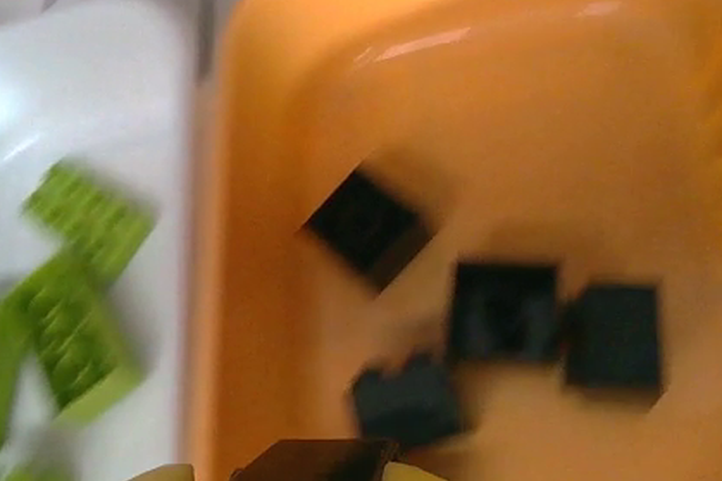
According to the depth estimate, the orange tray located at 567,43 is 9.9 inches from the camera.
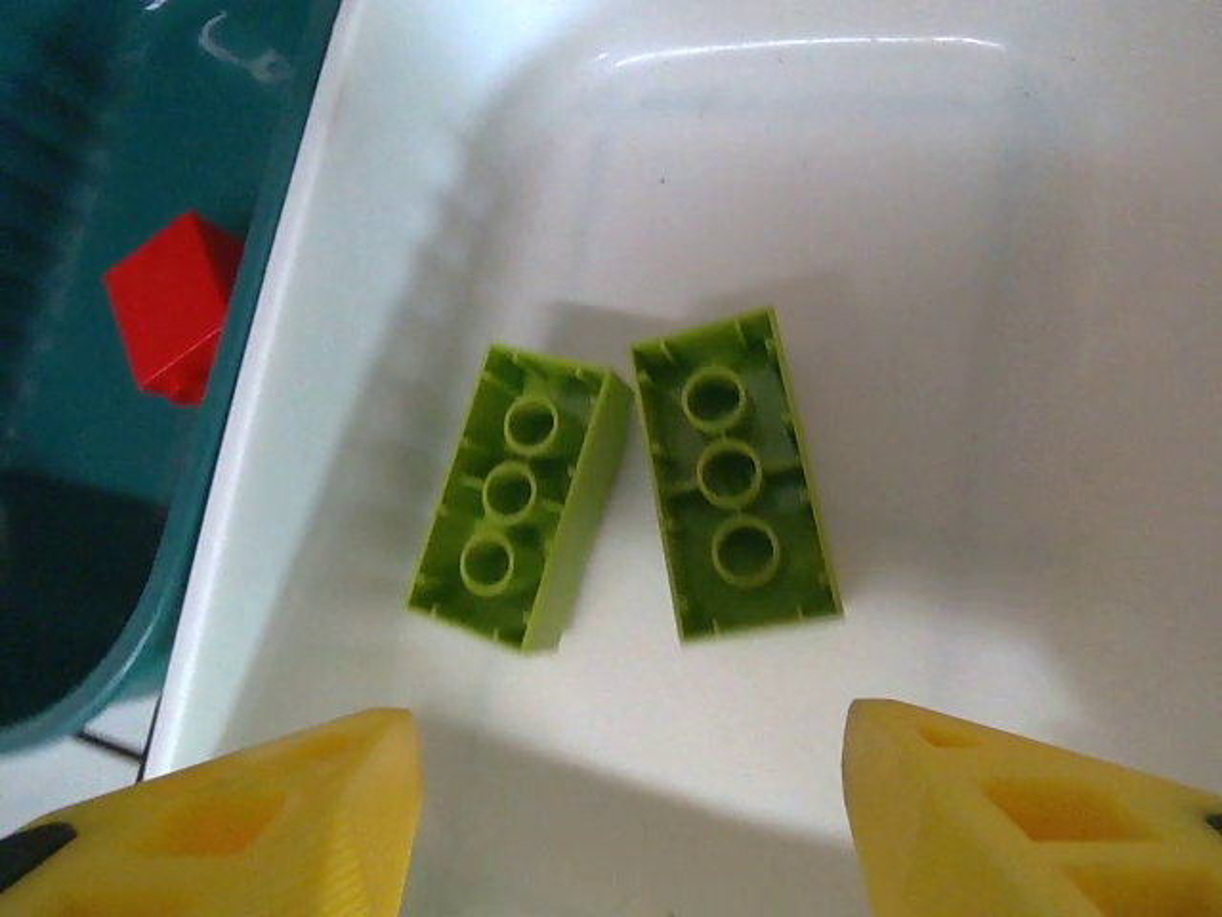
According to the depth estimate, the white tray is 6.6 inches from the camera.
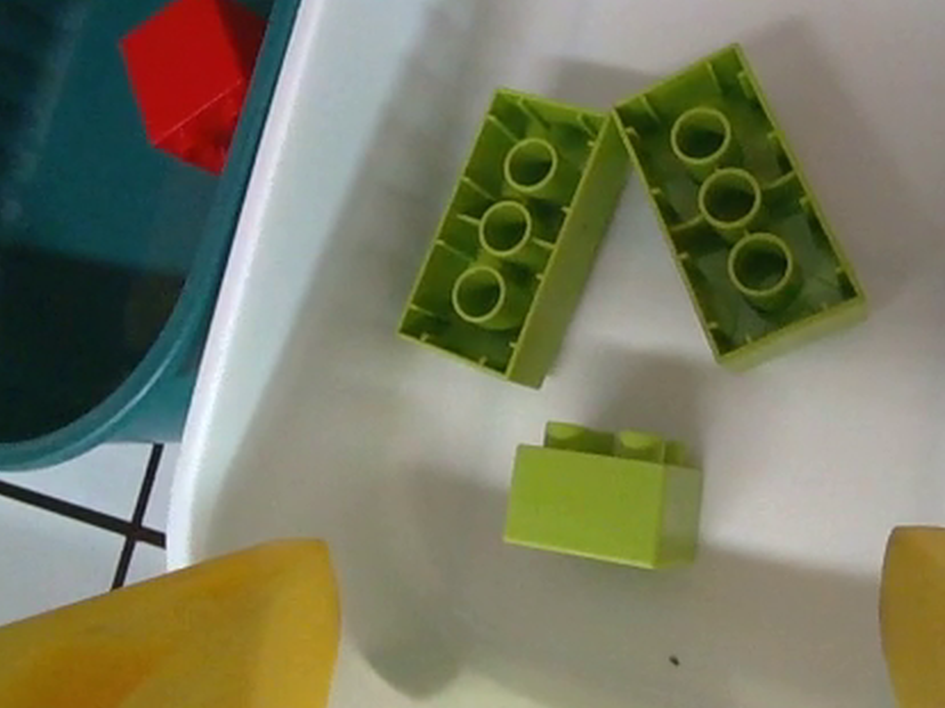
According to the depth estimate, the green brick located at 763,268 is 7.4 inches from the camera.
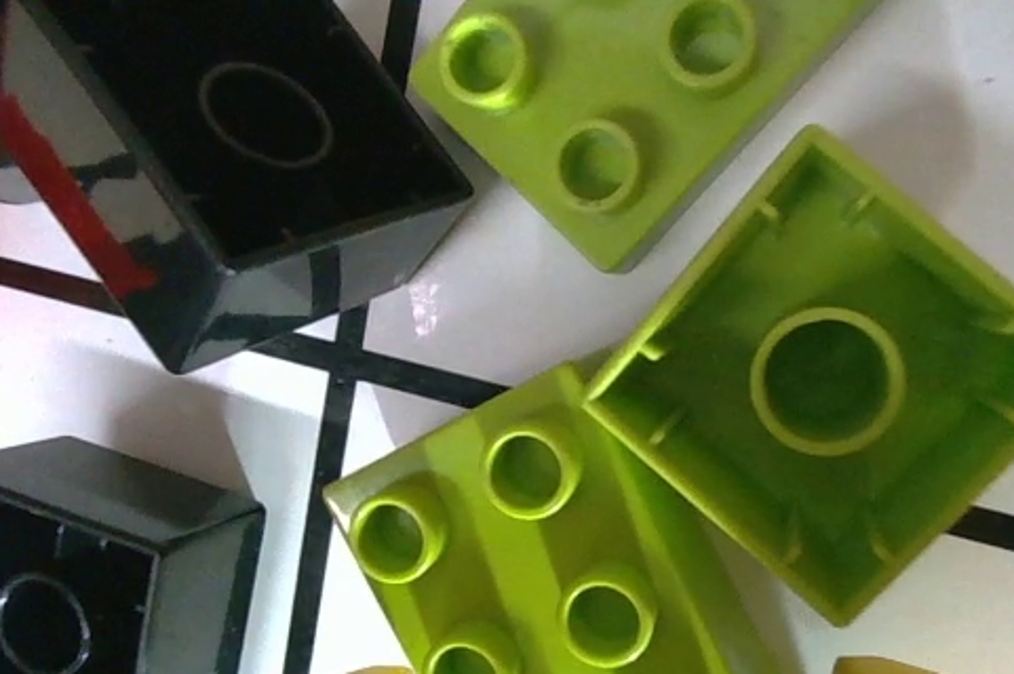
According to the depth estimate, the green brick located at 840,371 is 3.2 inches from the camera.
